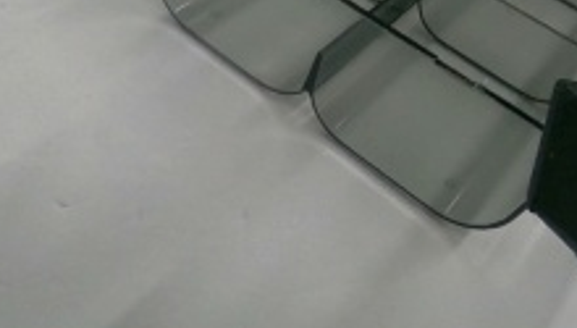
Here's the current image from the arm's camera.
the camera and the point at <38, 122> more than 6.9 cm apart? Reply YES or NO.
YES
I want to know how far the point at <321, 289> is from the camera. Use cm.
14.0 cm
depth from camera for the point at <169, 203>
Use cm.
14.2 cm
